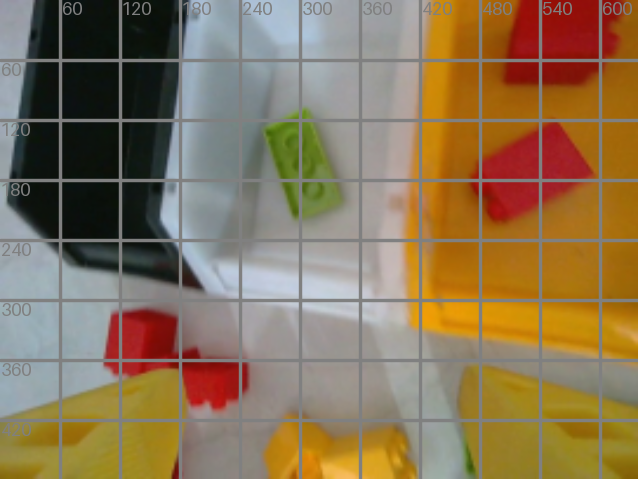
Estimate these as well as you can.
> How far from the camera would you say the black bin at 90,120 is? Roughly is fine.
Roughly 28 cm.
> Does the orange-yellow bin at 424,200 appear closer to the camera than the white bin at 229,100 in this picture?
Yep
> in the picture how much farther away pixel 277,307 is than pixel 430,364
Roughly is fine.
By about 4 cm.
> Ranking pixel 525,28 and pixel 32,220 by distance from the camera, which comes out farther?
pixel 32,220
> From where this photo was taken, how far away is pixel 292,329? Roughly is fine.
About 25 cm from the camera.
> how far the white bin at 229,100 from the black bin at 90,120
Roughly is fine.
My estimate is 12 cm.
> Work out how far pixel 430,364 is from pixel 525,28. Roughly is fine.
It's about 18 cm.
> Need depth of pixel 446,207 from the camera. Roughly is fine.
The camera is 22 cm from pixel 446,207.
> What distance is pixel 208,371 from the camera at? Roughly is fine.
Around 24 cm.
